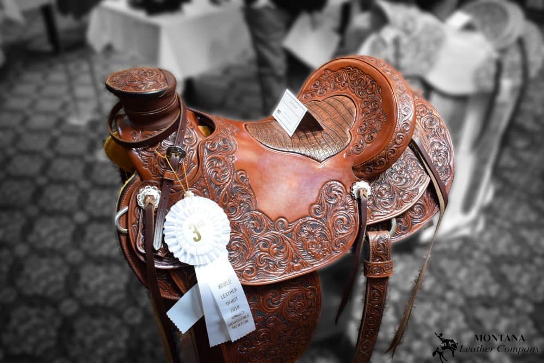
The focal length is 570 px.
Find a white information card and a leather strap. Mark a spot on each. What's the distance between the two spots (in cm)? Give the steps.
White information card: pixel (289, 112), depth ≈ 108.8 cm
Leather strap: pixel (443, 206), depth ≈ 109.4 cm
Gap across the image ≈ 34.8 cm
Depth gap = 109.4 - 108.8 = 0.6 cm
Total distance = √(gap across the image² + depth gap²) = √(34.8² + 0.6²) = 34.8 cm
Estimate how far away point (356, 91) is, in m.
1.132
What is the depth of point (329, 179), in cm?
104.0
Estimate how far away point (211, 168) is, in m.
0.968
